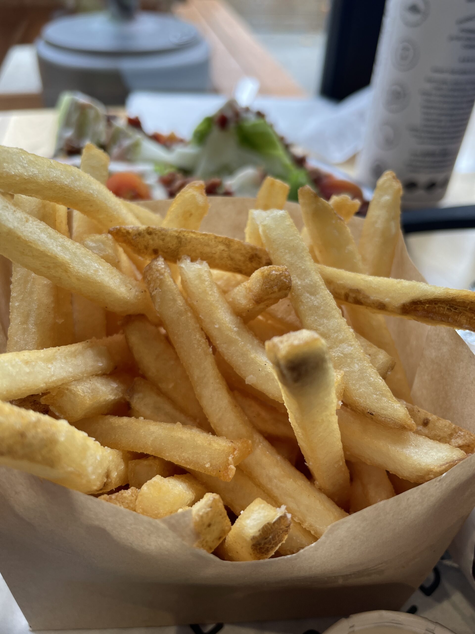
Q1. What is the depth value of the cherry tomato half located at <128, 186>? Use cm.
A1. 35.8 centimeters

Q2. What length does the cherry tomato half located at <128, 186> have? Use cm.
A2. 2.3 centimeters

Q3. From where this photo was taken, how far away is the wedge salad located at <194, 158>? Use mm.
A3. 402 millimeters

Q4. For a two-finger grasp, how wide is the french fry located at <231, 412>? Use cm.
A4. 0.9 centimeters

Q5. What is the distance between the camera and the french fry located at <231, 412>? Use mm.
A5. 207 millimeters

